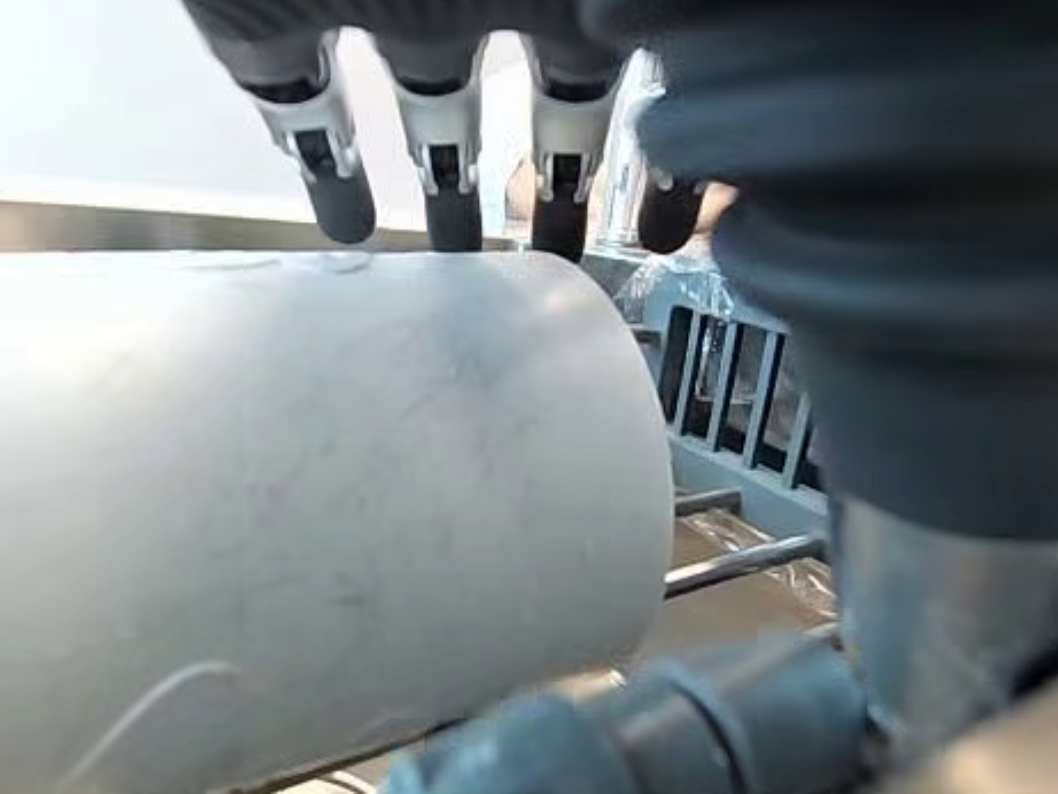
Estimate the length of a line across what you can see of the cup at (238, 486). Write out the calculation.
Actual span ~ 7.0 cm
Opposite edges: (238, 251), (238, 788)
Span in the image = 788 - 251 = 537 px
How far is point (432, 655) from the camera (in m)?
0.091
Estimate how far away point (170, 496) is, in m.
0.076
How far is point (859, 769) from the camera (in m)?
0.076
